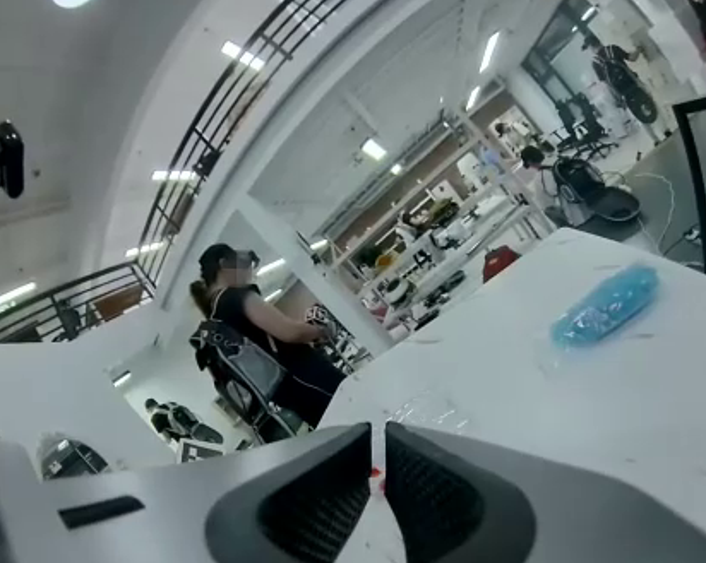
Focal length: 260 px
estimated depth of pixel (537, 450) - 0.160 metres
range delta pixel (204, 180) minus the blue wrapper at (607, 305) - 2.854 metres
